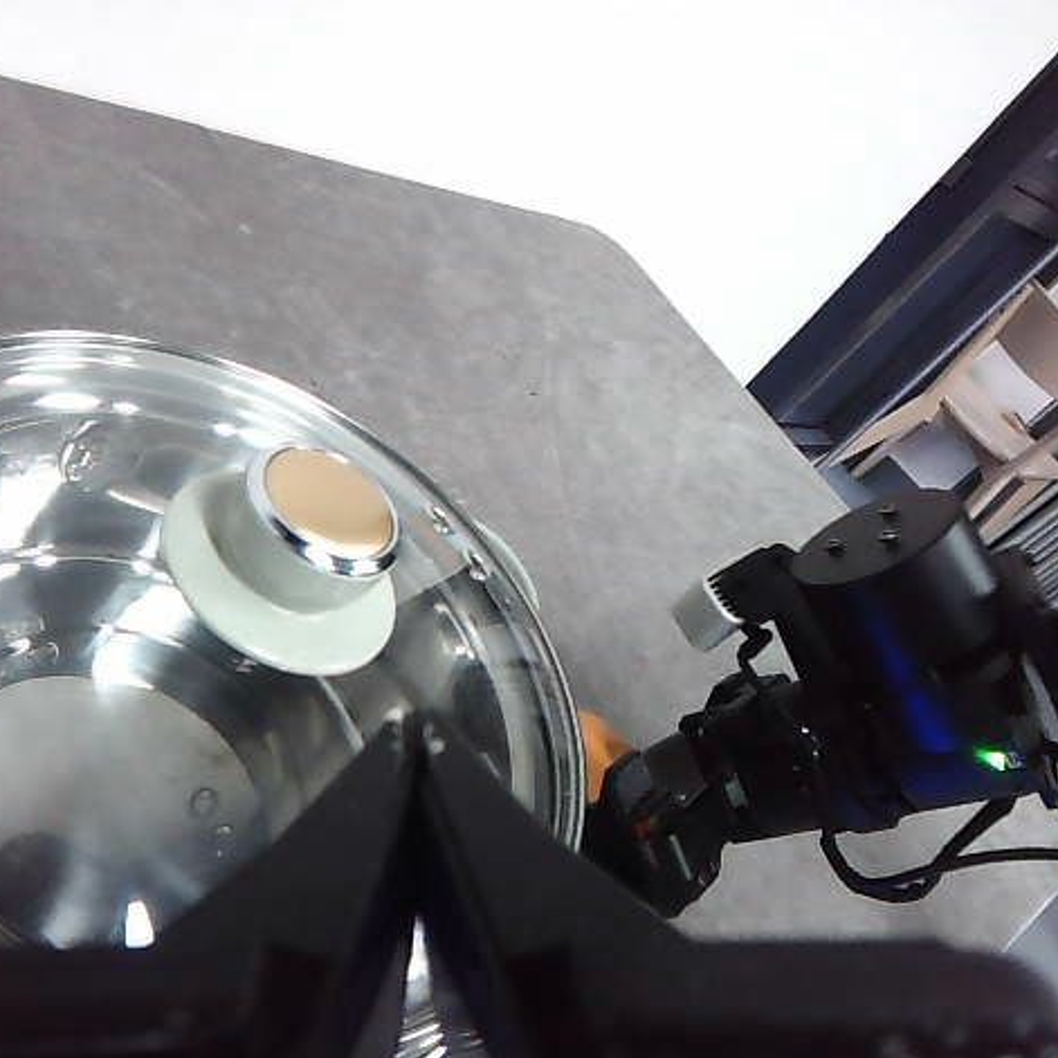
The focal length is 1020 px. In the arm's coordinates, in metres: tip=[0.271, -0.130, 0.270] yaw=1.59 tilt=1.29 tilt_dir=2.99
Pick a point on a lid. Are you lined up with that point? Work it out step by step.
Lid: pixel (99, 589)
Where the gripper would land if lowered vertically: below the image
Offset right in the image ≈ -0.031 m
Offset up in the image ≈ 0.183 m
Image right, in the arm's axes = (cos(yaw), sin(yaw)) = (cos(1.59), sin(1.59)) = (-0.019, 1.000)
Image up, in the arm's axes = (-sin(yaw), cos(yaw)) = (-1.000, -0.019)
Move = offset right × image right + offset up × image up = -0.031 × (-0.019, 1.000) + 0.183 × (-1.000, -0.019) = (-0.182, -0.034) m
Target = tip + move = (0.271, -0.130) + (-0.182, -0.034) = (0.089, -0.164) m
Distance to move = √((-0.182)² + (-0.034)²) = 0.185 m
Lined up (within 0.02 m)? 0.185 ≥ 0.02, so no
